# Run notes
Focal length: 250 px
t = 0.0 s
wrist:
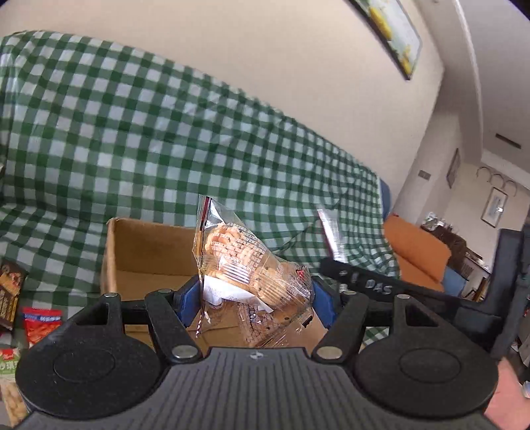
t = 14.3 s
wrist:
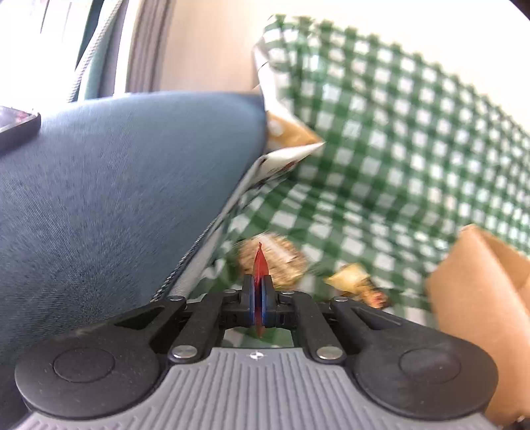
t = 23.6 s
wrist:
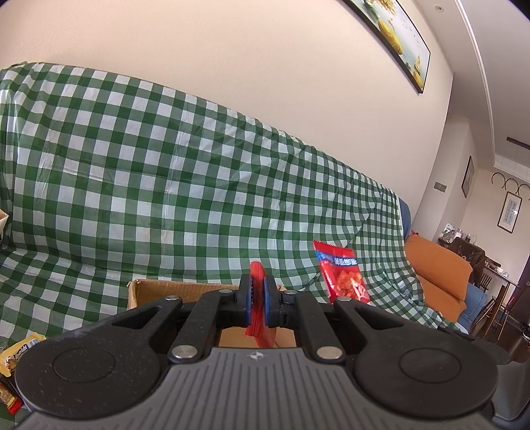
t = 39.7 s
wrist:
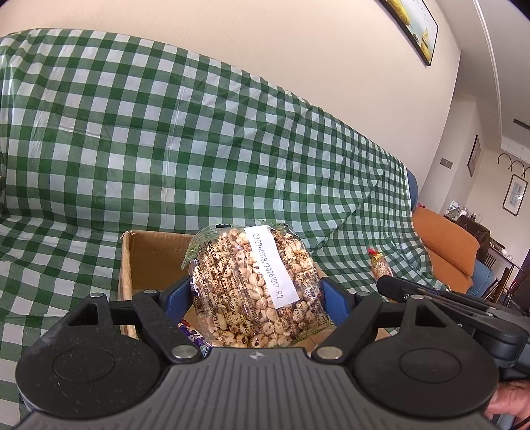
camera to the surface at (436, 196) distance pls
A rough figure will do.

250 centimeters

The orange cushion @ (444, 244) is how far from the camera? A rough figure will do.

101 centimeters

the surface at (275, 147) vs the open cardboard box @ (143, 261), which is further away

The surface at (275, 147)

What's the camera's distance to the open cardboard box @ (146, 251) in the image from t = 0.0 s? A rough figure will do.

39 centimeters

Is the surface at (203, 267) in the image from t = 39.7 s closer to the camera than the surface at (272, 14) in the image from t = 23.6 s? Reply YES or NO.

YES

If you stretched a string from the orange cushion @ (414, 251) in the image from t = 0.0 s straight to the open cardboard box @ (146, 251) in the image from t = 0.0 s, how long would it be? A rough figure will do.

128 centimeters

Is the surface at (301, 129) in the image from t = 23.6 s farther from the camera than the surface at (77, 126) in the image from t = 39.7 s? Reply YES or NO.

YES

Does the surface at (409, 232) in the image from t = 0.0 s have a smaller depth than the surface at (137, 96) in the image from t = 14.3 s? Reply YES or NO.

NO

